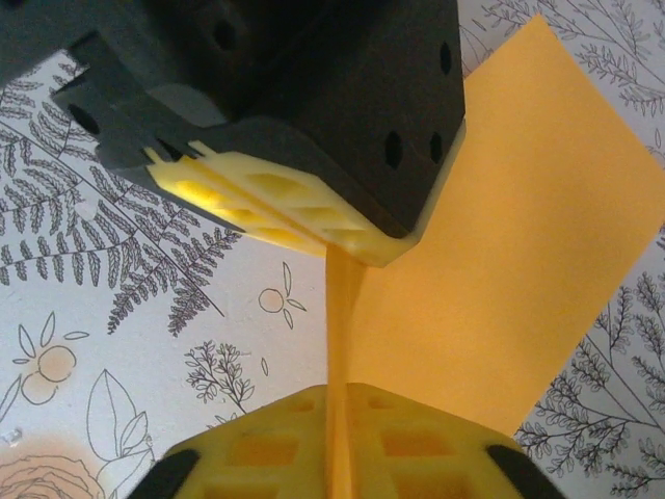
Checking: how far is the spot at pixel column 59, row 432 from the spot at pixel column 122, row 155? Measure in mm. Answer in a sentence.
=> The distance of the spot at pixel column 59, row 432 from the spot at pixel column 122, row 155 is about 95 millimetres.
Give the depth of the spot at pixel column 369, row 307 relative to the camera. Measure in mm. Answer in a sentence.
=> Looking through the camera, the spot at pixel column 369, row 307 is about 140 millimetres away.
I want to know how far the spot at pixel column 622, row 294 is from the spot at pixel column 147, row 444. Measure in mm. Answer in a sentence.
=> The distance separating the spot at pixel column 622, row 294 and the spot at pixel column 147, row 444 is roughly 181 millimetres.
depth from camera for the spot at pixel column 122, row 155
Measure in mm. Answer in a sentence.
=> The image puts the spot at pixel column 122, row 155 at a depth of 72 millimetres.
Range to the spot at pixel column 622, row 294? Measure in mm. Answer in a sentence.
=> From where the picture was taken, the spot at pixel column 622, row 294 is about 160 millimetres away.
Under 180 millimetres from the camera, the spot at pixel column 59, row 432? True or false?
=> true
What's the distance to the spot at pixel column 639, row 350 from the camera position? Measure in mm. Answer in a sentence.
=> In this image, the depth of the spot at pixel column 639, row 350 is roughly 156 millimetres.
